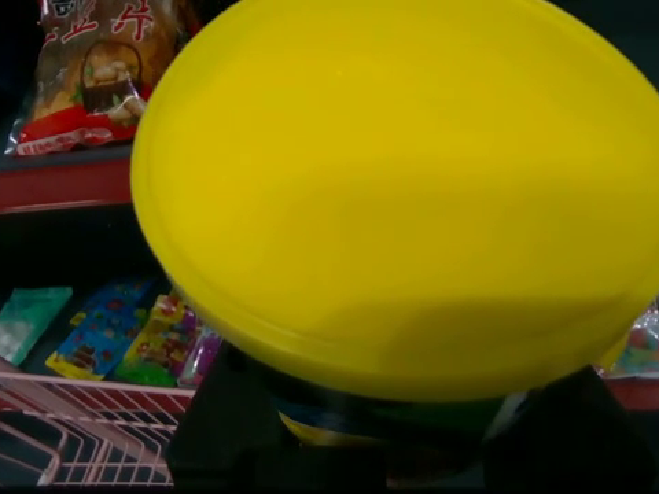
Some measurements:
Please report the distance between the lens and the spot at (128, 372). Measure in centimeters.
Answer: 75.0 cm
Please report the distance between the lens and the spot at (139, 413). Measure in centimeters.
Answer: 52.7 cm
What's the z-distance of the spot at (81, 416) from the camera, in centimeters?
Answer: 56.2 cm
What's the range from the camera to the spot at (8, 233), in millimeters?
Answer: 909 mm
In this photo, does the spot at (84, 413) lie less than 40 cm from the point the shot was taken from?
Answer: no
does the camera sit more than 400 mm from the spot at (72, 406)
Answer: yes
